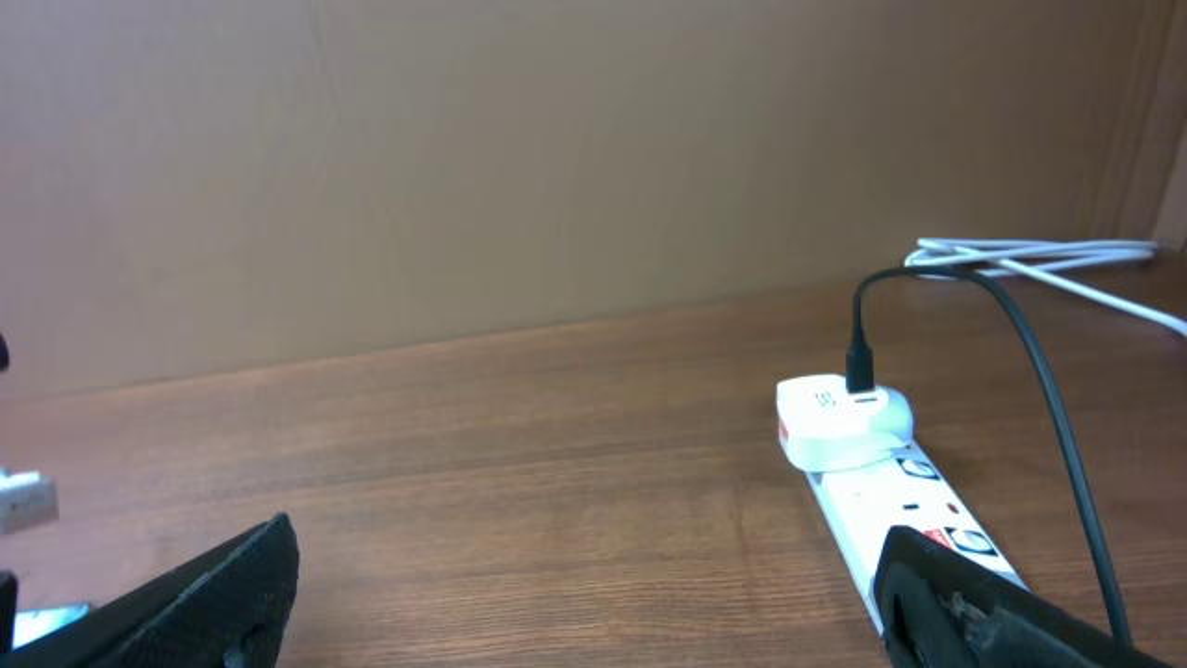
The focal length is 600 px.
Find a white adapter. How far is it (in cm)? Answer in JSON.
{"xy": [846, 436], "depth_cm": 31.9}
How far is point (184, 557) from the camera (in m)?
0.39
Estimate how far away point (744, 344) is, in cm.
53.2
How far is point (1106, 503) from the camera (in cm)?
31.3
